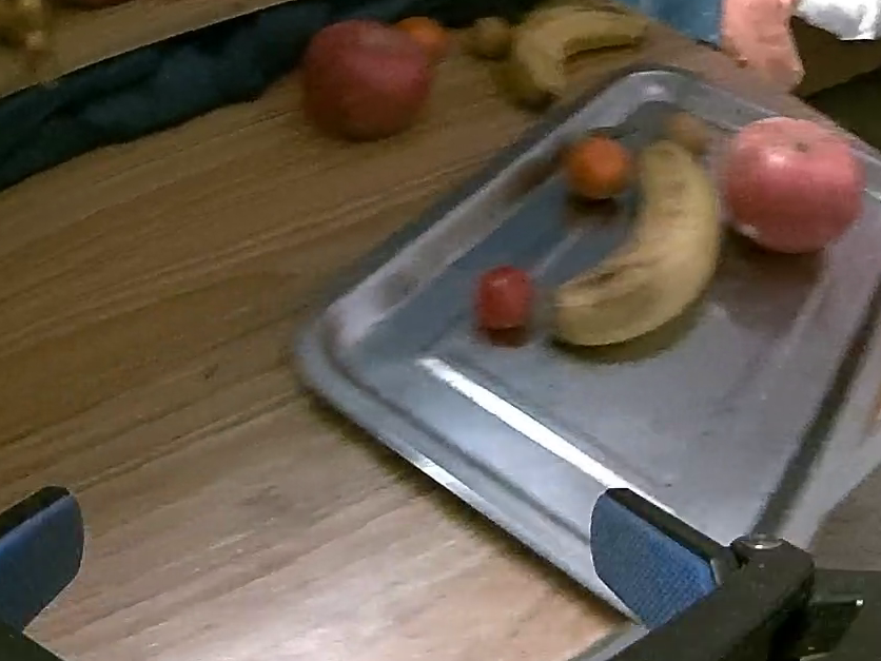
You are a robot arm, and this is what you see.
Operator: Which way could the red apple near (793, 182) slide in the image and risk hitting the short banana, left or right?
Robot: left
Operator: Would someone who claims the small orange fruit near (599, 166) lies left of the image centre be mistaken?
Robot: yes
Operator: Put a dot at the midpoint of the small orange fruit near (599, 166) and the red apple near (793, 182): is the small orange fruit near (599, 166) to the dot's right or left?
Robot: left
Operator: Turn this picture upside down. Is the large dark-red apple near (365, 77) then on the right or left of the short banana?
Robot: right
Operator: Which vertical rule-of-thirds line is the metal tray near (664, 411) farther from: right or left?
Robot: left
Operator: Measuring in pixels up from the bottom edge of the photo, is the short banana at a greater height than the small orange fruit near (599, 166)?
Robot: yes
